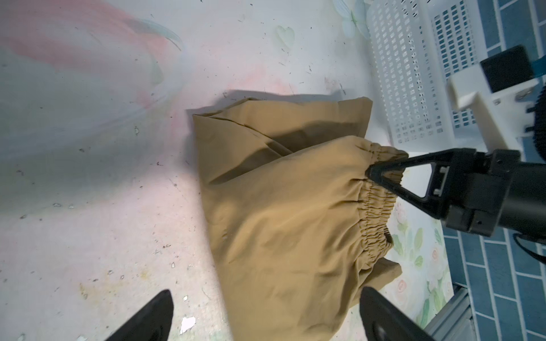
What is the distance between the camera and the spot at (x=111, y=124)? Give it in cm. Around 18.6 centimetres.
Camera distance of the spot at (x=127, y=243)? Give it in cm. It's roughly 18.6 centimetres from the lens.
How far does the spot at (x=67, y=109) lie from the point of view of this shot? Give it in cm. That's 17.1 centimetres.
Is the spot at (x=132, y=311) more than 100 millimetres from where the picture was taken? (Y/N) Y.
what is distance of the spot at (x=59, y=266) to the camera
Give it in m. It's 0.162 metres away.
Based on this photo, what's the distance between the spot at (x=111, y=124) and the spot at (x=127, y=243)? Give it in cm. roughly 10.8 centimetres
